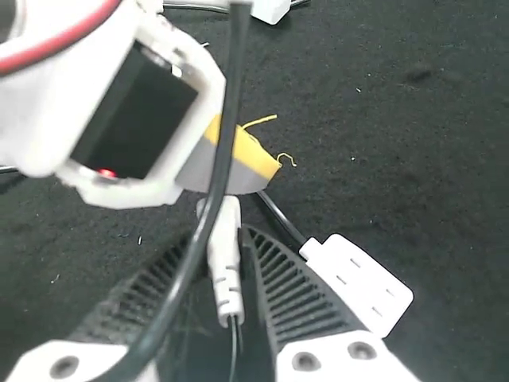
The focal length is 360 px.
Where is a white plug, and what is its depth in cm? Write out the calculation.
Location: (225, 274)
Edge pixels: (207, 262), (239, 261)
Span in pixels = √((239 - 207)² + (262 - 261)²) = 32 px
Physical span ≈ 1.0 cm
Depth = focal length × physical span / span in pixels = 360 × 1.0 / 32 = 11.2 cm
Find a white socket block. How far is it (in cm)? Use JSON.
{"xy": [359, 282], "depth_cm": 17.5}
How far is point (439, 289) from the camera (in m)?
0.193
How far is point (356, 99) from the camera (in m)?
0.266
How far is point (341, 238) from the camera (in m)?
0.191
